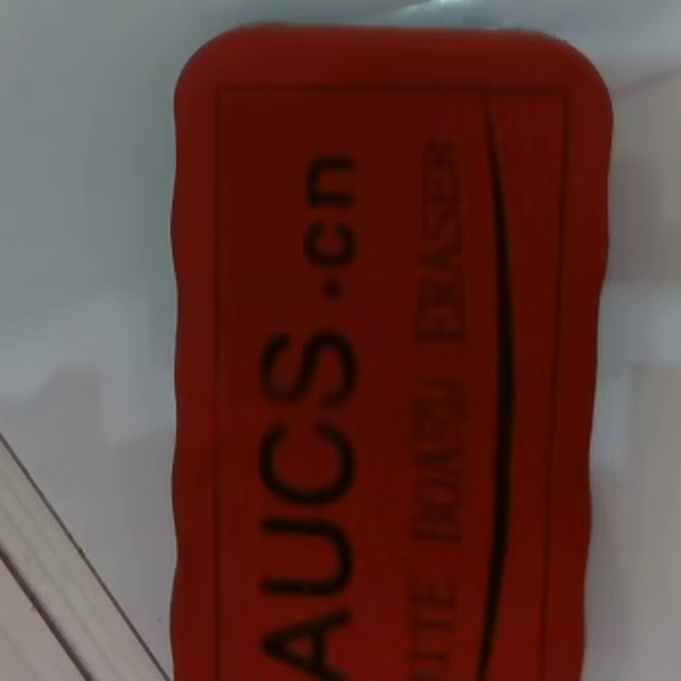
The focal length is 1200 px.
the eraser lateral offset from jaws	0.3 in to the right
fingers to the eraser forward along the tool axis	1.5 in
